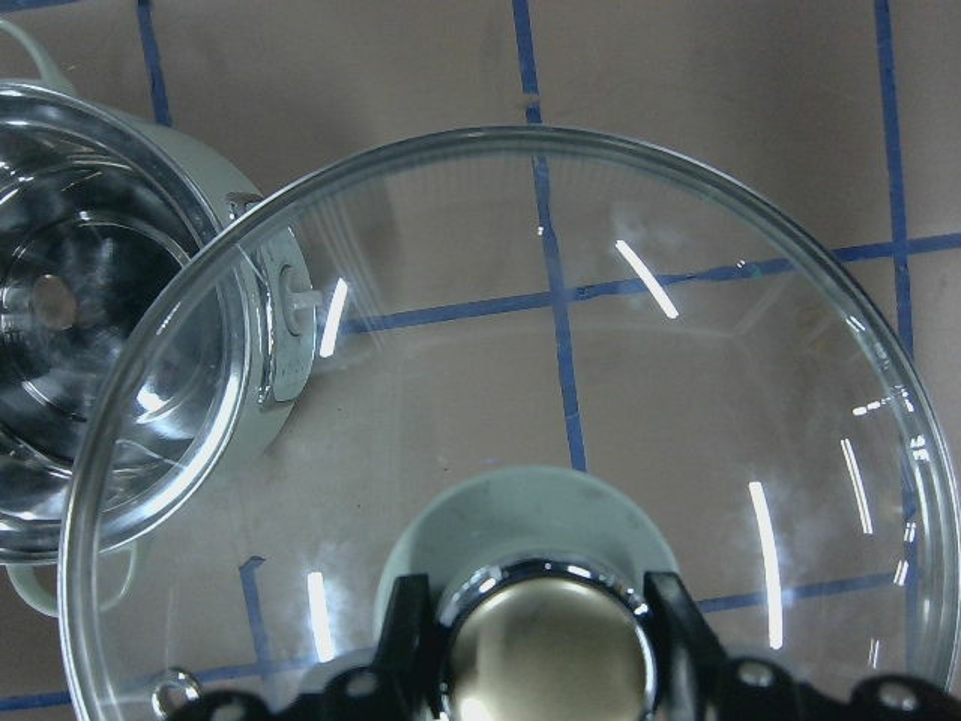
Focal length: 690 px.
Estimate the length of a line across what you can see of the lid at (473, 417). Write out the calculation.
Physical span ≈ 23.6 cm
Edge pixels: (91, 432), (927, 400)
Apparent span = √((927 - 91)² + (432 - 400)²) = 837 px
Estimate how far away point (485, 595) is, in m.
0.140
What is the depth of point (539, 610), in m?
0.138
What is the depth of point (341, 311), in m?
0.467
